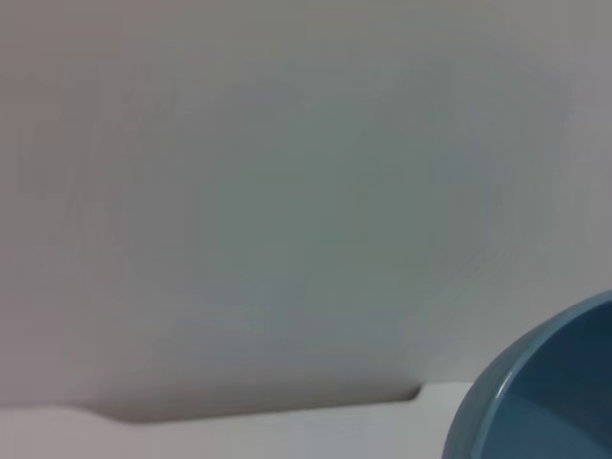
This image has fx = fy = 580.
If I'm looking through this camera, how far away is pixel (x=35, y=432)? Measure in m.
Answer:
Around 0.384 metres.
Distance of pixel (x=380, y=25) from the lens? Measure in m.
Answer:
Around 0.385 metres.
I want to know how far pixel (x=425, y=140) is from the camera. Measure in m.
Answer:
Around 0.447 metres.
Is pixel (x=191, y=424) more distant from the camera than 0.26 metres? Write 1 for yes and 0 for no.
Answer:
1
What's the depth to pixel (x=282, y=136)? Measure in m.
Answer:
Around 0.390 metres.
